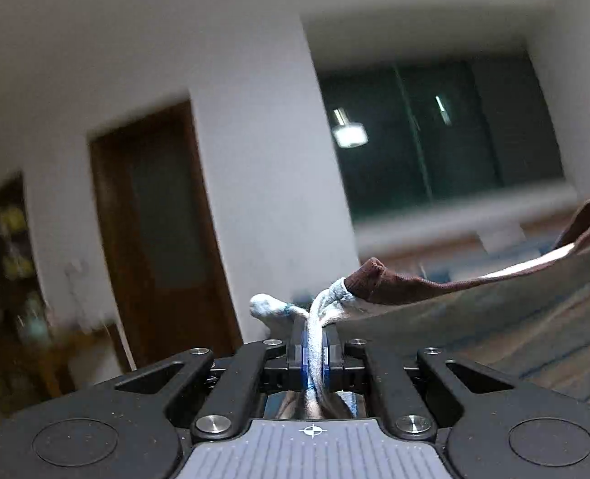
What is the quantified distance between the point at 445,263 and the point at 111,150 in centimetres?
248.1

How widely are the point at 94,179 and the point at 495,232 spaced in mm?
3032

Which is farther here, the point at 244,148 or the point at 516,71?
the point at 516,71

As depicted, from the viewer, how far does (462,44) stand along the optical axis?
2.287 m

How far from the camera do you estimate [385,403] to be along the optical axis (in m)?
0.067

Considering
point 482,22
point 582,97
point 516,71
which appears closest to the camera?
point 582,97

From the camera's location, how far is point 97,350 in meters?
2.186

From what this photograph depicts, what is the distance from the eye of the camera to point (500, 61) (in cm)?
235.9

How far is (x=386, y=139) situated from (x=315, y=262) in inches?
48.72

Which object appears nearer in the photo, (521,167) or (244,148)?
(244,148)

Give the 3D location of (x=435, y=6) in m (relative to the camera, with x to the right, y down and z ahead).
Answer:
(1.002, -1.730, 1.910)

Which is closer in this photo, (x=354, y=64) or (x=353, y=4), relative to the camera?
(x=353, y=4)

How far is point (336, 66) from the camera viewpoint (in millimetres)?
2501

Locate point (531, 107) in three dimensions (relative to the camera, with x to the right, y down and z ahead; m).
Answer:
(2.092, -1.201, 2.342)

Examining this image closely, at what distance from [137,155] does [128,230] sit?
58.7cm

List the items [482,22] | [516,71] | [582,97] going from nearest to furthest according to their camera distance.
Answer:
[582,97] < [482,22] < [516,71]

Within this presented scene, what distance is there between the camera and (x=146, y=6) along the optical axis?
79.84 inches

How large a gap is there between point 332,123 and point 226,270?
4.645ft

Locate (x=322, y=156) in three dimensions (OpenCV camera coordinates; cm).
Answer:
(16.0, -48.3, 194.6)

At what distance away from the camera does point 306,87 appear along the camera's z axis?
1.939 m

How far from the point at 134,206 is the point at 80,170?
1.754 feet

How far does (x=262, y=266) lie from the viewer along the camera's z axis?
6.609ft

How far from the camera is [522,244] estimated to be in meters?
1.871
